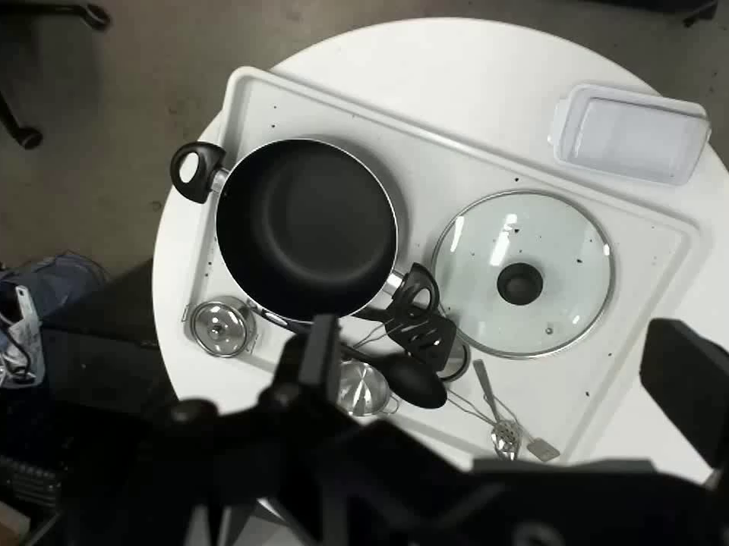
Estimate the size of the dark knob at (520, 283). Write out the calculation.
Physical span ~ 6.0 cm
Edge pixels: (499, 273), (539, 293)
Span in the image = sqrt((539 - 499)**2 + (293 - 273)**2) = 45 px
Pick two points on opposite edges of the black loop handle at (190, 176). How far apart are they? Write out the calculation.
Physical span ~ 8.0 cm
Edge pixels: (182, 195), (205, 143)
Span in the image = sqrt((205 - 182)**2 + (195 - 143)**2) = 57 px
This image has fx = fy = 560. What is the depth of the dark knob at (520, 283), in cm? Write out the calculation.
Depth = focal length * physical span / span in the image = 560 * 6.0 / 45 = 74.7 cm
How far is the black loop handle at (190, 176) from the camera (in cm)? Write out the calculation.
Depth = focal length * physical span / span in the image = 560 * 8.0 / 57 = 78.6 cm
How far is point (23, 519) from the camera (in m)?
1.25
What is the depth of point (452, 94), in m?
0.73
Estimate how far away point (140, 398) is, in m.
1.44
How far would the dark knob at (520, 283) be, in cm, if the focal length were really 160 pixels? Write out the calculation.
Depth = focal length * physical span / span in the image = 160 * 6.0 / 45 = 21.3 cm
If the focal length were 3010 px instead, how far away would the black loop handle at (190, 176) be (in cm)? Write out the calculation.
Depth = focal length * physical span / span in the image = 3010 * 8.0 / 57 = 422.5 cm
